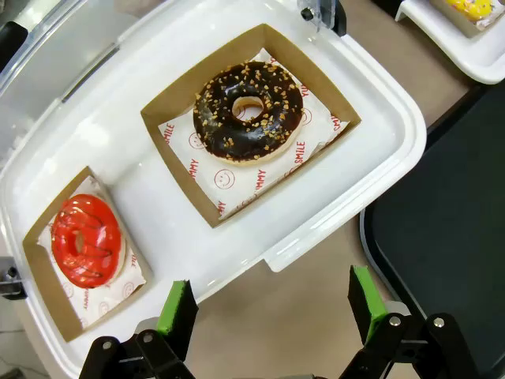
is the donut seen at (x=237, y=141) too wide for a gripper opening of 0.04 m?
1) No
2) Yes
2) Yes
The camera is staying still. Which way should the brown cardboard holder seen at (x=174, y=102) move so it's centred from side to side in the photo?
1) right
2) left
1) right
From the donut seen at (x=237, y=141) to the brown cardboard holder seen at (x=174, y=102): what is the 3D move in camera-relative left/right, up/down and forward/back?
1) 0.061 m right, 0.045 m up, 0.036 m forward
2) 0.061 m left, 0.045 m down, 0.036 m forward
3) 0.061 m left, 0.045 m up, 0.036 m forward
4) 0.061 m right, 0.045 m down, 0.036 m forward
3) 0.061 m left, 0.045 m up, 0.036 m forward
